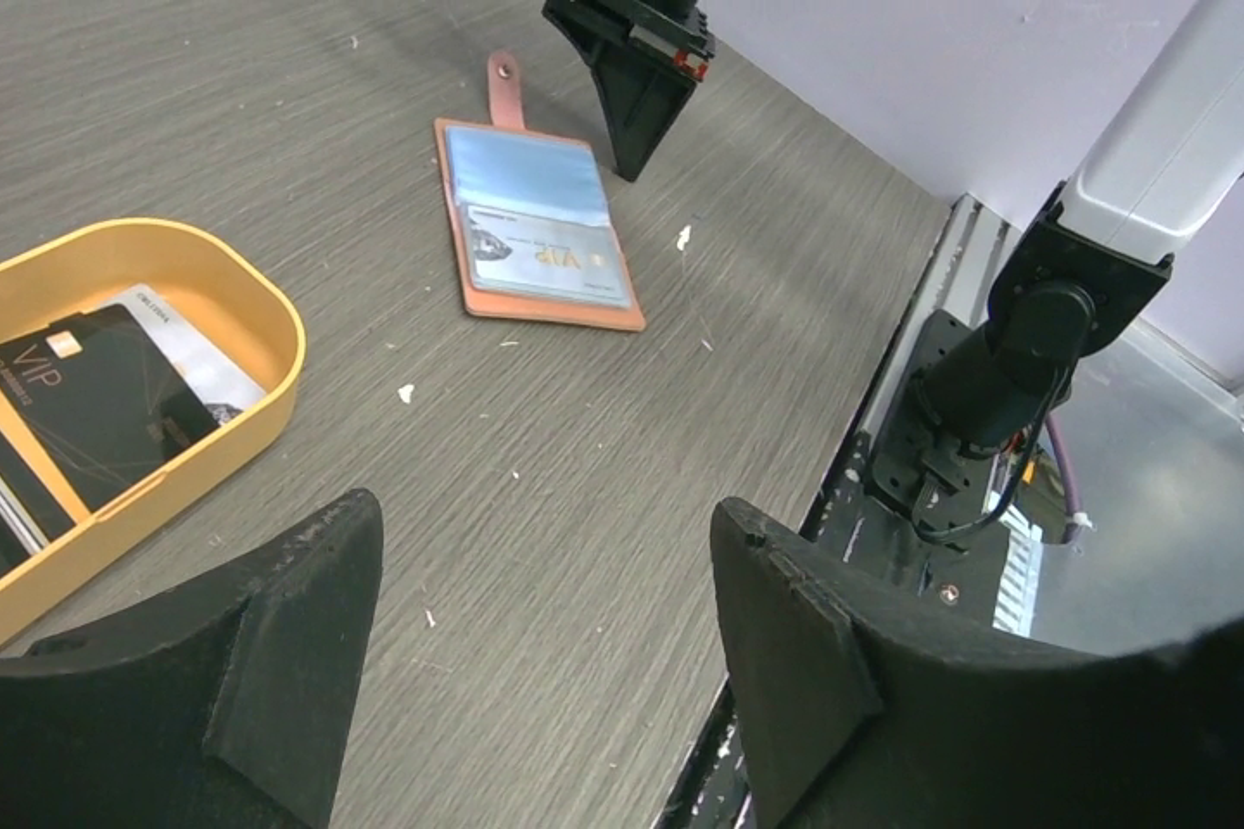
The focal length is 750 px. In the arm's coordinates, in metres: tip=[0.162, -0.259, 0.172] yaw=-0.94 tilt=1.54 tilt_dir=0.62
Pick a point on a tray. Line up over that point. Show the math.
Tray: at (50, 284)
Where the gripper would land: (400, 724)
Error right in the image ≈ -0.158 m
Error up in the image ≈ 0.135 m
Image right, in the arm's axes = (cos(yaw), sin(yaw)) = (cos(-0.94), sin(-0.94)) = (0.590, -0.808)
Image up, in the arm's axes = (-sin(yaw), cos(yaw)) = (0.808, 0.590)
Move = error right · image right + error up · image up = -0.158 · (0.590, -0.808) + 0.135 · (0.808, 0.590) = (0.016, 0.207) m
Target = tip + move = (0.162, -0.259) + (0.016, 0.207) = (0.178, -0.052) m
Length of the move = √(0.016² + 0.207²) = 0.208 m
Lined up to begin with (within 0.02 m)? 0.208 ≥ 0.02, so no
